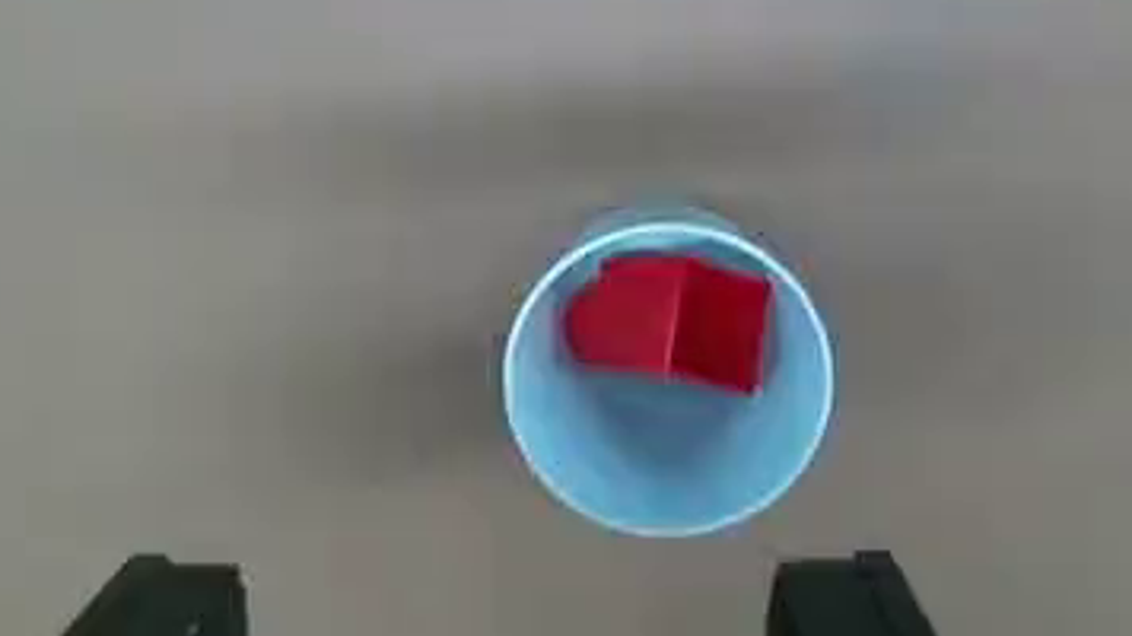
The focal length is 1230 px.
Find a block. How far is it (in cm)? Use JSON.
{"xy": [669, 322], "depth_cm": 31.0}
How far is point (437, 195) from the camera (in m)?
0.361
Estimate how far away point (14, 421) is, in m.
0.376
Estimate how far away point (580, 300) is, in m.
0.344
